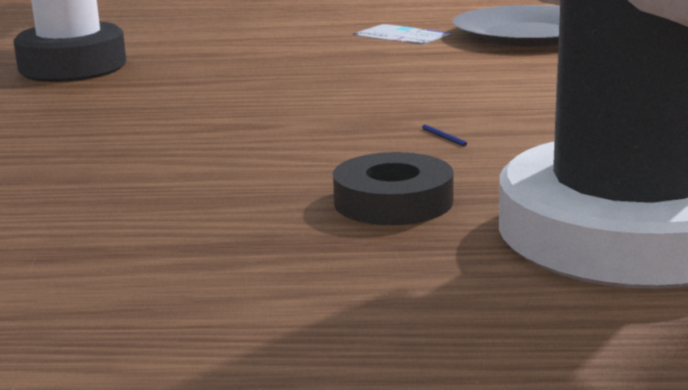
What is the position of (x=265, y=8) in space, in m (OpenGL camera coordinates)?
(-0.089, 0.212, -1.180)

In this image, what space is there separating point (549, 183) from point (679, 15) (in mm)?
117

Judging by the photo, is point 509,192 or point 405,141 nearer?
point 509,192

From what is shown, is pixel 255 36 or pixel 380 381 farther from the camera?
pixel 255 36

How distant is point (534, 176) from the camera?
552 mm

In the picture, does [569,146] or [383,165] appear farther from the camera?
[383,165]

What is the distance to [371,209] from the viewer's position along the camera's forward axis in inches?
23.05

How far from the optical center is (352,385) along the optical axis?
16.96 inches

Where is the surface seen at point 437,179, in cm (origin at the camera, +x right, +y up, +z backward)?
(5.4, 0.9, -59.8)

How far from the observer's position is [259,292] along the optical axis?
20.20 inches

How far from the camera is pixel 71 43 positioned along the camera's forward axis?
2.937 ft

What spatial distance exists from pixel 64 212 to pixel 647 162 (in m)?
0.338

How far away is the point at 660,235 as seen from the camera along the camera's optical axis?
0.488m

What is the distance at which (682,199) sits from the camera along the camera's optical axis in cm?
51.5

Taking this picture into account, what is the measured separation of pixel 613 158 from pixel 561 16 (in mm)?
78

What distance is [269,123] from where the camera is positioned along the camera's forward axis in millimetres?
774

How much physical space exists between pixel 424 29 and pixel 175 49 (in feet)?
0.821
